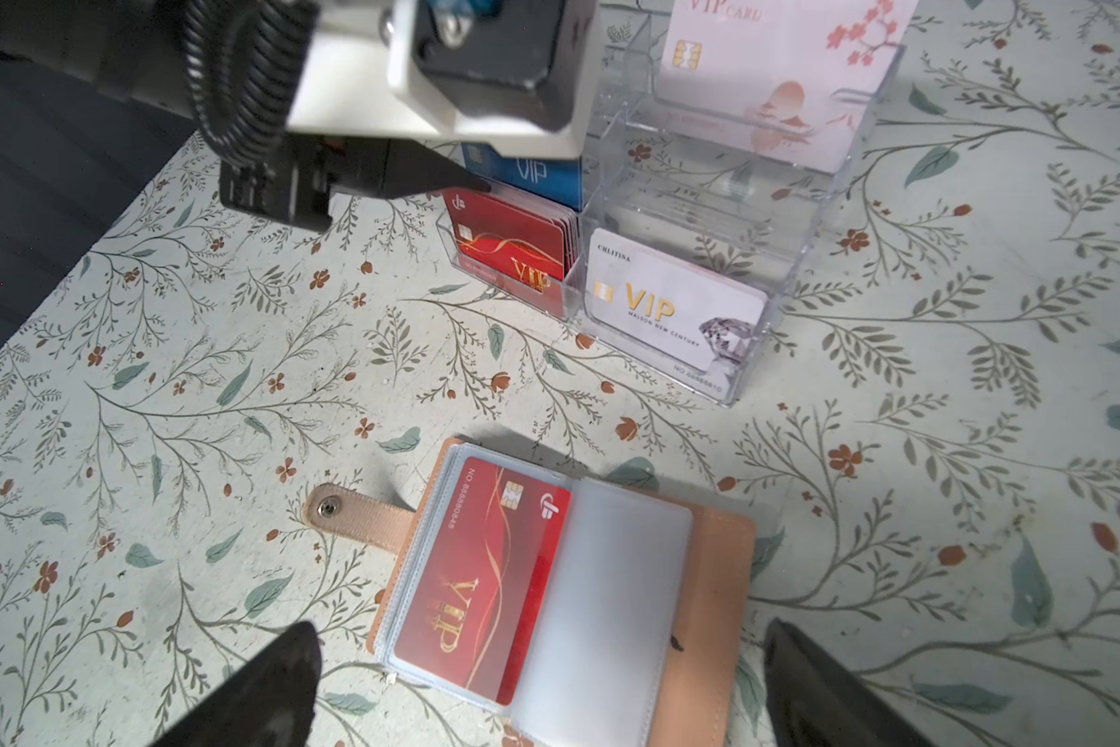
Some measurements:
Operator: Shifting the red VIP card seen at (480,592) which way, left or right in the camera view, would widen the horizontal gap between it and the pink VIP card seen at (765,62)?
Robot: Left
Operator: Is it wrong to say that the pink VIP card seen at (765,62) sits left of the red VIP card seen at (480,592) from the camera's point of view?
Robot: Yes
